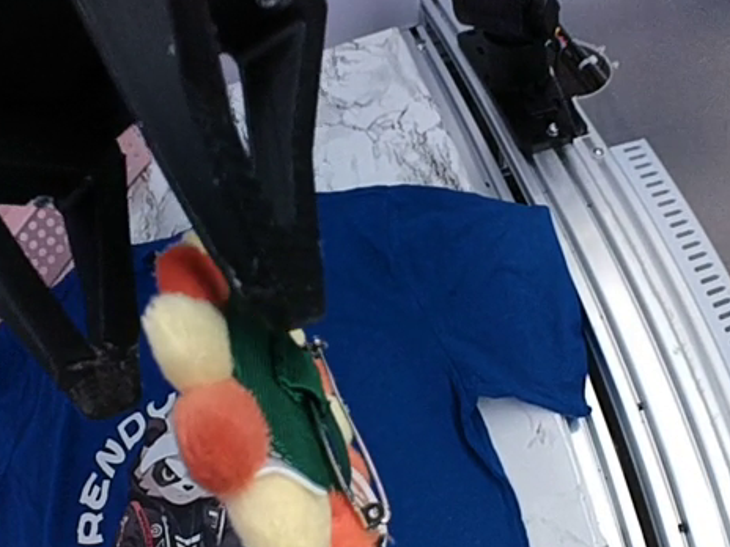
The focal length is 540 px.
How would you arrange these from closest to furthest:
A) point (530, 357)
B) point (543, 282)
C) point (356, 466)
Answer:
point (356, 466)
point (530, 357)
point (543, 282)

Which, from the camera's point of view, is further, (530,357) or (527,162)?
(527,162)

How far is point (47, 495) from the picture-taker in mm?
385

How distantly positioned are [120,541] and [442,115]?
1.546ft

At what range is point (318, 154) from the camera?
1.671 feet

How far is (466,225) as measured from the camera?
0.420 meters

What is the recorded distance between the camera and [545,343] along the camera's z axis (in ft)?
1.191

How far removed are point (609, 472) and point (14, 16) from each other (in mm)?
380

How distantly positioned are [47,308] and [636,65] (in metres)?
0.581

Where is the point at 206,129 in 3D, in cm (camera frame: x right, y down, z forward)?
(-2.2, -2.0, 7.0)

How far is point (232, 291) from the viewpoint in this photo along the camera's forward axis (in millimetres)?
82

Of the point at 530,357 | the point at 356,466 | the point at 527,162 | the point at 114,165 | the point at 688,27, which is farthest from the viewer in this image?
the point at 688,27

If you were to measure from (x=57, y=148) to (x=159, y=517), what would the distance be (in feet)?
1.116

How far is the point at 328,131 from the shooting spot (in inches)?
20.61

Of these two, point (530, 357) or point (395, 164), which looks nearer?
point (530, 357)

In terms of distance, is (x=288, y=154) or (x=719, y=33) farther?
(x=719, y=33)

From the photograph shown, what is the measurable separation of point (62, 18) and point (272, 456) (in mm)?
91

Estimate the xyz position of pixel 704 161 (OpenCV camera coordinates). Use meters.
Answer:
(0.310, -0.103, 0.417)

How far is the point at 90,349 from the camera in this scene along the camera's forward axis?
0.313 feet

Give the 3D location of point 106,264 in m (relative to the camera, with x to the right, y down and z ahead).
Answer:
(-0.060, -0.002, 0.114)

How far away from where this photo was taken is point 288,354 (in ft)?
0.286

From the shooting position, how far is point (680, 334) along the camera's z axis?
351mm

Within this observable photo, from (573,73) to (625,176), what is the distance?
144 mm
